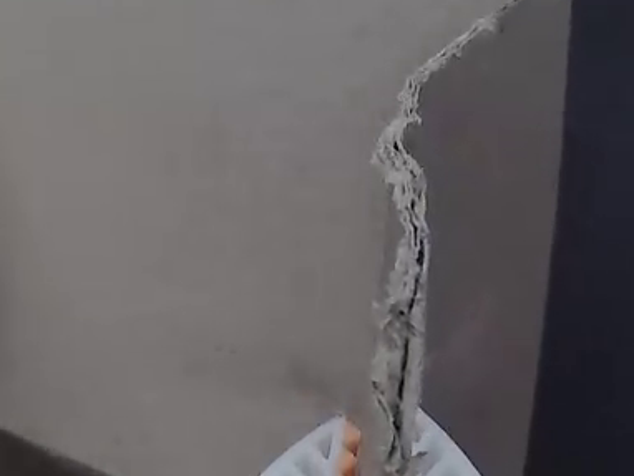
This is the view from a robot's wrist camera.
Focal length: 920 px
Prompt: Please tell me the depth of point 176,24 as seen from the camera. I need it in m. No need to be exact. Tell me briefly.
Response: Along the camera's viewing axis, point 176,24 is 0.21 metres out.

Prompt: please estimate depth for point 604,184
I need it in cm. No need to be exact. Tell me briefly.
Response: The camera sees point 604,184 at a depth of 32 centimetres.

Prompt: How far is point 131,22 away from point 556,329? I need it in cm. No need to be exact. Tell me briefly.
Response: A straight line from point 131,22 to point 556,329 would be 17 centimetres long.

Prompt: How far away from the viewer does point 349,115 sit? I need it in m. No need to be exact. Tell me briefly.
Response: Point 349,115 is at a depth of 0.20 metres.

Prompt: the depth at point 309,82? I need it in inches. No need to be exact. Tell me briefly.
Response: The camera is separated from point 309,82 by 8 inches.

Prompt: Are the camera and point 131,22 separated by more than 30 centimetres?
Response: no

